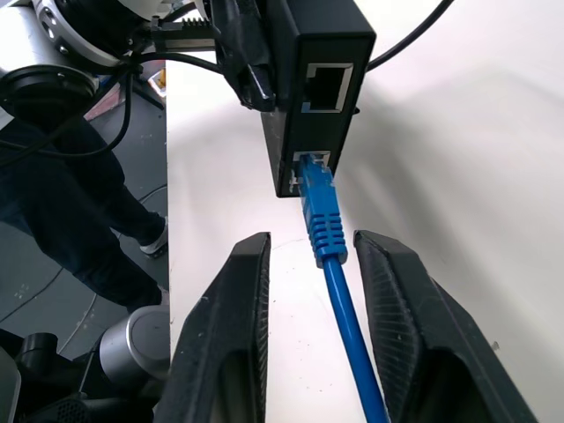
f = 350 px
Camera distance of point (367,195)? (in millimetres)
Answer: Close to 223 millimetres.
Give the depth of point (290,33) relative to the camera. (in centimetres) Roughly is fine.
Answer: Estimated at 9 centimetres.
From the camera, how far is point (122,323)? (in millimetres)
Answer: Maybe 392 millimetres.
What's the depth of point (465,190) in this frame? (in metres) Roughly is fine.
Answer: Somewhere near 0.20 metres.
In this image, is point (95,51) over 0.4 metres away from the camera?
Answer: No
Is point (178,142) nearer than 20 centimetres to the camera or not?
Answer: No
